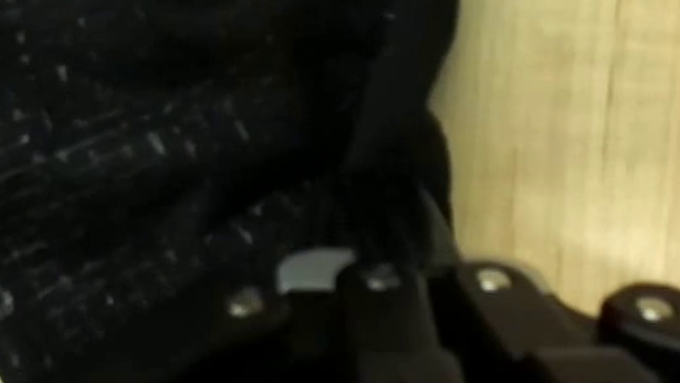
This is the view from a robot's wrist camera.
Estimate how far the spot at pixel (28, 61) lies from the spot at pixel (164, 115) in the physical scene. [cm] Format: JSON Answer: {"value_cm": 3.1}
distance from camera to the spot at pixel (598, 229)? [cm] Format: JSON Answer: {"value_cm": 18.9}
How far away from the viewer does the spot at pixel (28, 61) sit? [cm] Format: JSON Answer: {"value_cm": 18.4}
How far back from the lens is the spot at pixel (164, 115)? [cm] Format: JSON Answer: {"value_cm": 18.0}
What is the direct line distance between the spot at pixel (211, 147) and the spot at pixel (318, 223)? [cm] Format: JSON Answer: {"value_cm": 2.4}
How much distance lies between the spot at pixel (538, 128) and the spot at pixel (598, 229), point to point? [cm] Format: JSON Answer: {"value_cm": 2.2}
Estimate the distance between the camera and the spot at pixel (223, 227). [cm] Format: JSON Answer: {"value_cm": 18.1}
